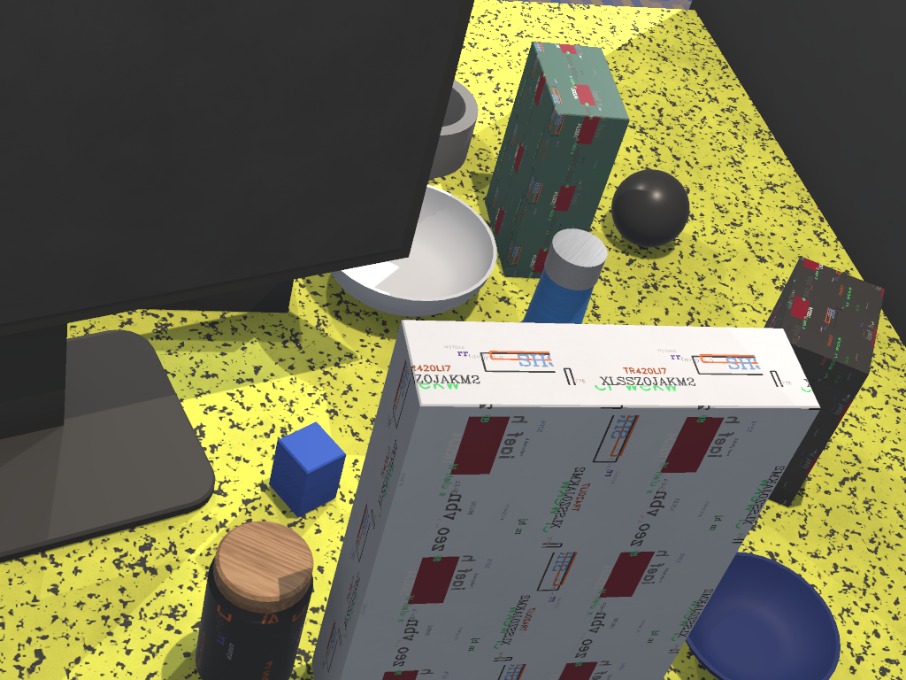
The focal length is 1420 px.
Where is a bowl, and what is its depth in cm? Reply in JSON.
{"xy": [765, 625], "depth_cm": 98.1}
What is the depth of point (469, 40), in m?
1.430
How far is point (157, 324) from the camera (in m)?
1.064
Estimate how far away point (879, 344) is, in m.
1.228
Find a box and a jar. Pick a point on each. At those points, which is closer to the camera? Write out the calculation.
Box: at (554, 153), depth ≈ 109.7 cm
Jar: at (255, 604), depth ≈ 78.7 cm
Depths: 78.7 < 109.7
Answer: jar
